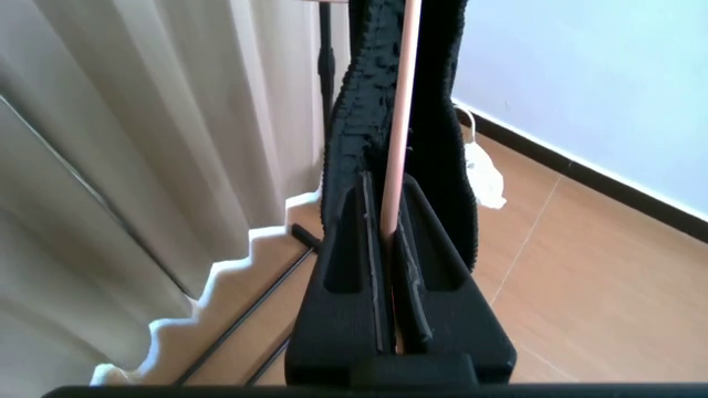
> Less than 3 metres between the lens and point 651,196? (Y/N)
Y
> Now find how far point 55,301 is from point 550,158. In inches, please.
71.0 inches
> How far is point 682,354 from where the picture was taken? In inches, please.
45.1 inches
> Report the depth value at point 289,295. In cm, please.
126.3 centimetres
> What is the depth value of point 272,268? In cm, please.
133.2 centimetres
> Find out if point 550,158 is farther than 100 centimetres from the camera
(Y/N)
Y
